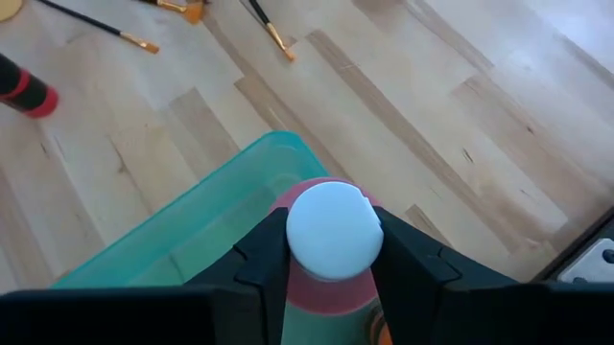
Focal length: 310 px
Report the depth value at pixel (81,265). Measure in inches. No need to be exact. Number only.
10
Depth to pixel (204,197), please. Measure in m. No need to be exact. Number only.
0.26
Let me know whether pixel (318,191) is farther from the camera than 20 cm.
no
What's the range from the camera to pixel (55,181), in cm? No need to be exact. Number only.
27
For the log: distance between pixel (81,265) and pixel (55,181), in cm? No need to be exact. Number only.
8
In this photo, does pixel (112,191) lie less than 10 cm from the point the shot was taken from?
no
